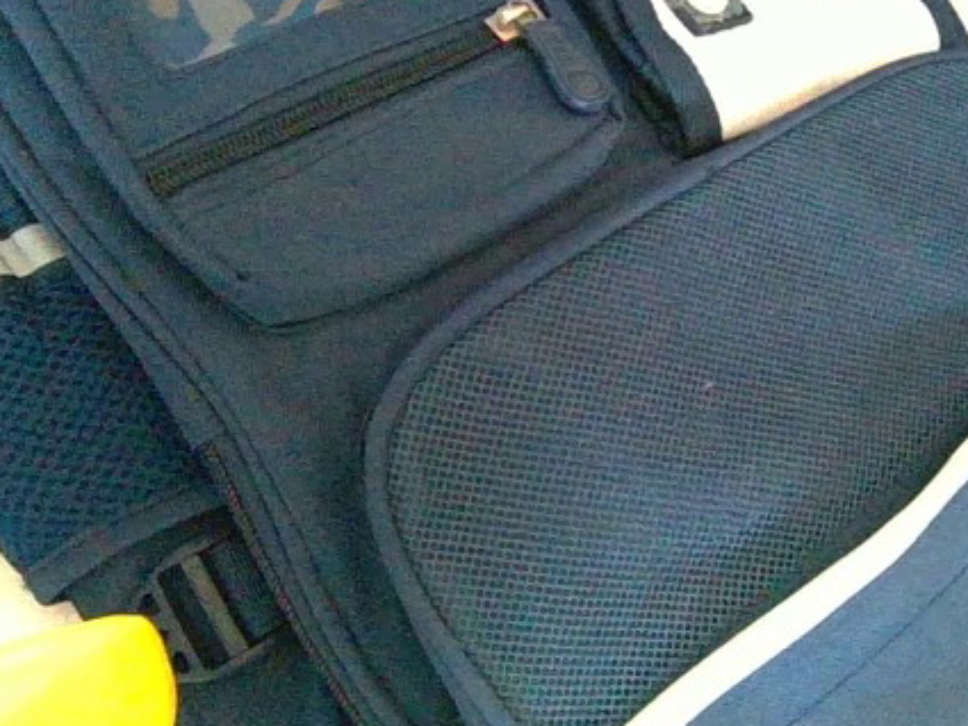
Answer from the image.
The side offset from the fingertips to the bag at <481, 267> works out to 0.032 m to the left.
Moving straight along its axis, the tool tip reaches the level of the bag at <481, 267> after 0.133 m.
